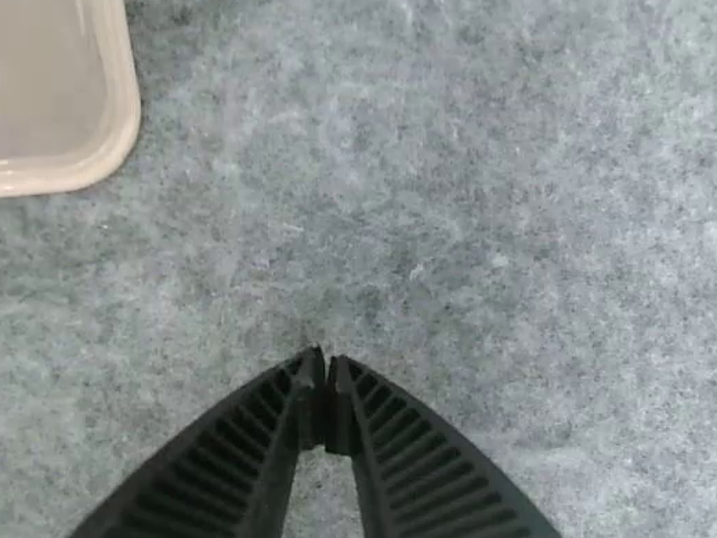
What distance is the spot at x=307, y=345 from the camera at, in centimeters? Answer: 14.5 centimeters
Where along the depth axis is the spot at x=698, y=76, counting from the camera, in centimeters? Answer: 16.7 centimeters
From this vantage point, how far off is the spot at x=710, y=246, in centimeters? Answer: 16.6 centimeters
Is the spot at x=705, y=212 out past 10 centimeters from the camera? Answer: yes
